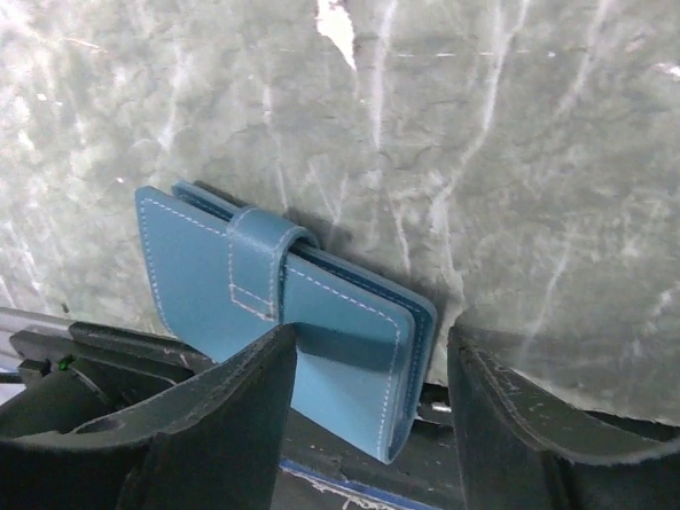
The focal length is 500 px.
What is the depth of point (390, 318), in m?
0.129
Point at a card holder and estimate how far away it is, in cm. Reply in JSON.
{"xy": [244, 277], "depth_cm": 14.9}
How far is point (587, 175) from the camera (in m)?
0.108
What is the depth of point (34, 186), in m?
0.237
